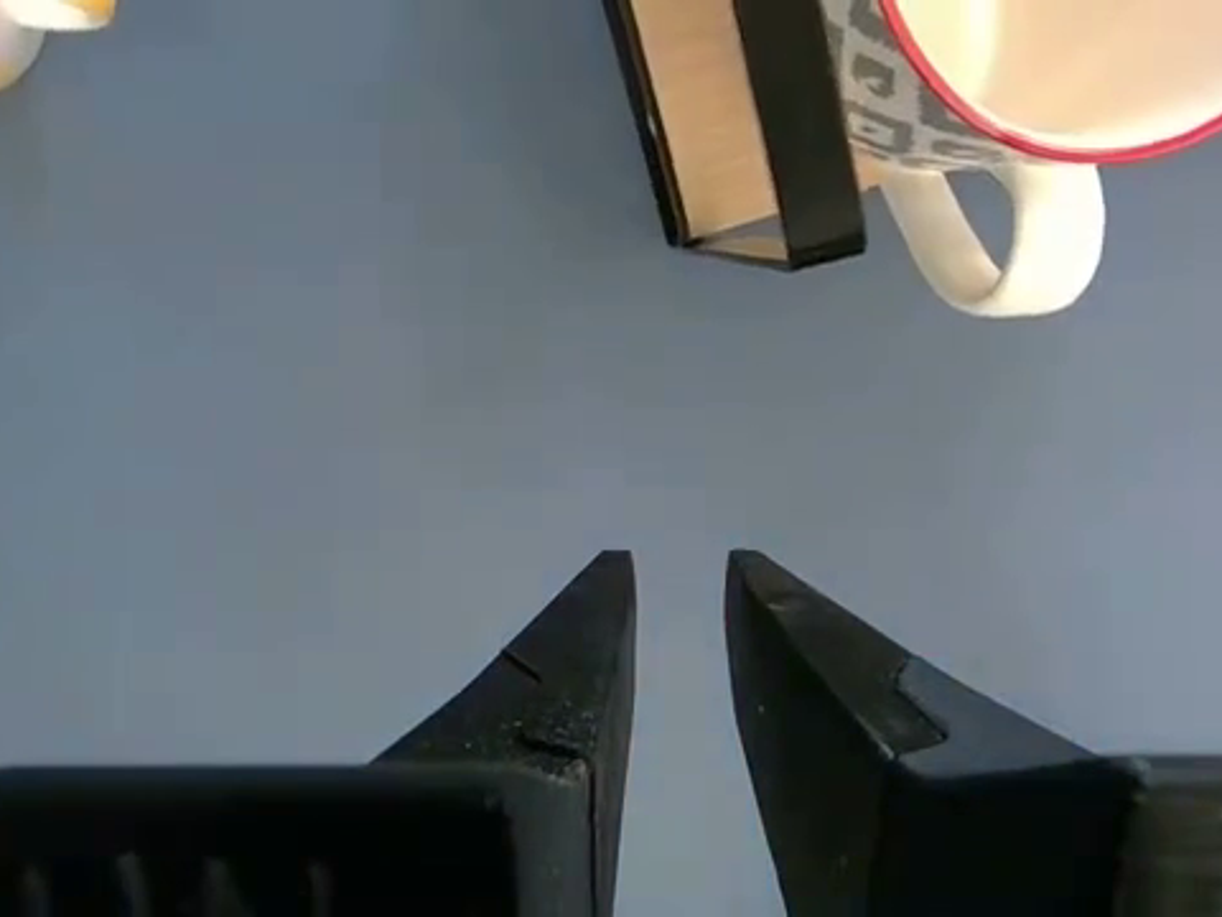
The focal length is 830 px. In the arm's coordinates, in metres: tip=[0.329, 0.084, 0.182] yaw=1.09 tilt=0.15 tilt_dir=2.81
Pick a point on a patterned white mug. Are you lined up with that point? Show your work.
Patterned white mug: at (1085, 75)
Going straight down, the gripper lands at: (663, 397)
Offset right in the image ≈ 0.064 m
Offset up in the image ≈ 0.074 m
Image right, in the arm's axes = (cos(yaw), sin(yaw)) = (cos(1.09), sin(1.09)) = (0.462, 0.887)
Image up, in the arm's axes = (-sin(yaw), cos(yaw)) = (-0.887, 0.462)
Move = offset right · image right + offset up · image up = 0.064 · (0.462, 0.887) + 0.074 · (-0.887, 0.462) = (-0.036, 0.091) m
Goal = tip + move = (0.329, 0.084) + (-0.036, 0.091) = (0.293, 0.175) m
Distance to move = √((-0.036)² + 0.091²) = 0.098 m
Lined up (within 0.02 m)? 0.098 ≥ 0.02, so no
